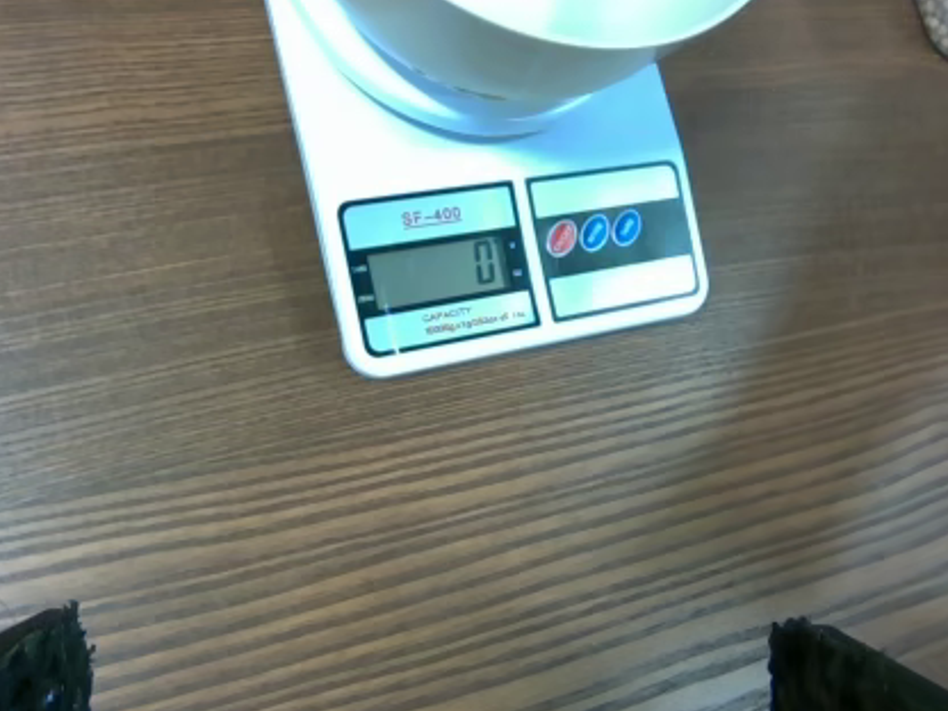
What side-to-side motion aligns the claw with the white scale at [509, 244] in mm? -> right 23
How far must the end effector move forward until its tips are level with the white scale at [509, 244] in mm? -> 201
